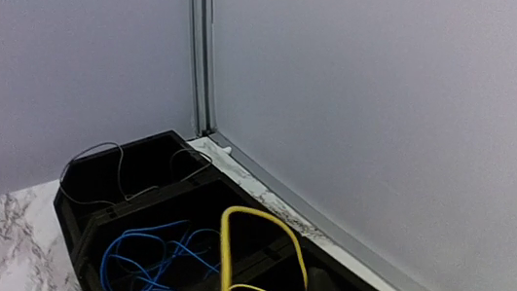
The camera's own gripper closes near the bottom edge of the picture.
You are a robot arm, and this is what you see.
[INFO] the black divided bin at column 91, row 178 lateral side relative to the gripper: left
[INFO] the black divided bin at column 91, row 178 forward offset from the fingertips along the gripper's axis: 23 centimetres
